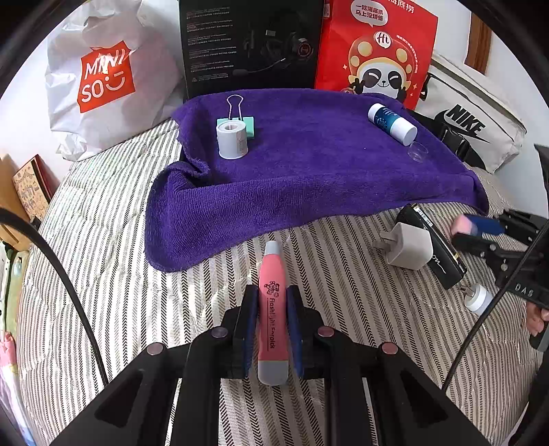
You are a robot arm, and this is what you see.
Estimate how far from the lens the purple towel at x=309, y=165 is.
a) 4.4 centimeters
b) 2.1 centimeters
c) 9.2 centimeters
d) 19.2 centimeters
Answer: d
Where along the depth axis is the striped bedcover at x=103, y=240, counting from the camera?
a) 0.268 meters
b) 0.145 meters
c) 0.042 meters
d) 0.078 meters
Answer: b
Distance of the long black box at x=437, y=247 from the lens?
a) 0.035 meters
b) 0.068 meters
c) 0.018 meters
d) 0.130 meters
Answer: d
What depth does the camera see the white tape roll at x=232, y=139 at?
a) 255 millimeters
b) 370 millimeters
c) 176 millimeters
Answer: c
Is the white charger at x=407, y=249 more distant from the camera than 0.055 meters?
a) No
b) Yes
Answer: b
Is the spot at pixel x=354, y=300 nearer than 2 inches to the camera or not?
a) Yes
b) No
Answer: b
